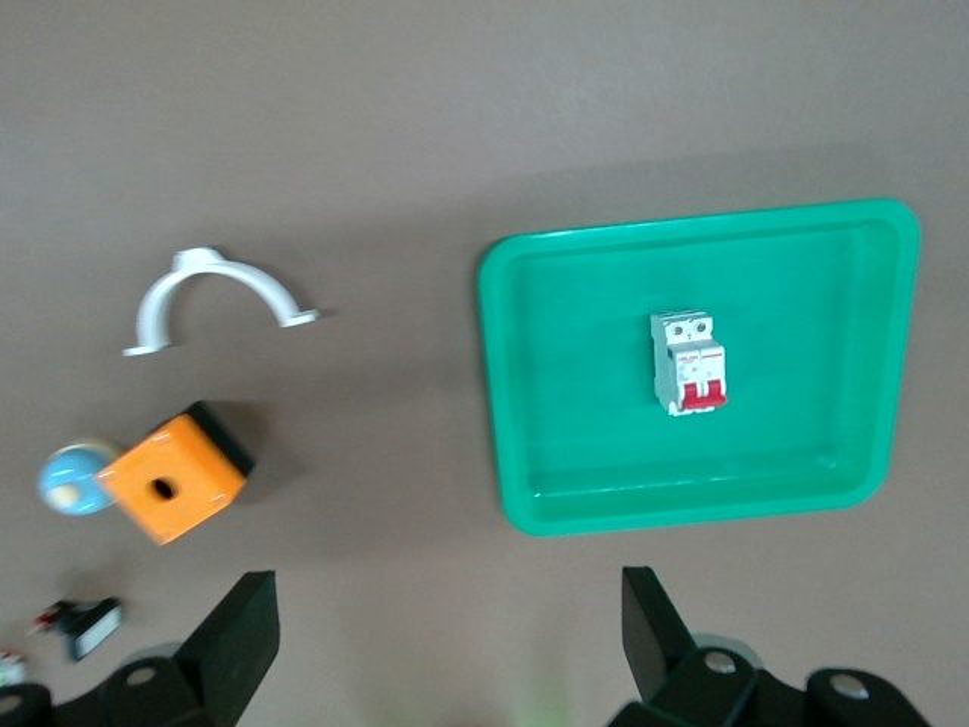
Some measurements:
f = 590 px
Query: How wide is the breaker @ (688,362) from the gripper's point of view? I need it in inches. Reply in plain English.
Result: The true width of the breaker @ (688,362) is 2.2 inches.
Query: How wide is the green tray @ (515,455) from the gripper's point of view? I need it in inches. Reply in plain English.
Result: The true width of the green tray @ (515,455) is 13.2 inches.
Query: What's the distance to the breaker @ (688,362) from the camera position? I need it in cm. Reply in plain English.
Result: Measured from the camera, the breaker @ (688,362) is 42.7 centimeters away.
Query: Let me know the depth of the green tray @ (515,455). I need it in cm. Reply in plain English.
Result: The green tray @ (515,455) is at a depth of 49.6 centimeters.
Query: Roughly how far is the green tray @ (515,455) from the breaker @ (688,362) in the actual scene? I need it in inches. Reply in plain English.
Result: The green tray @ (515,455) and the breaker @ (688,362) sit about 6.3 inches from each other.
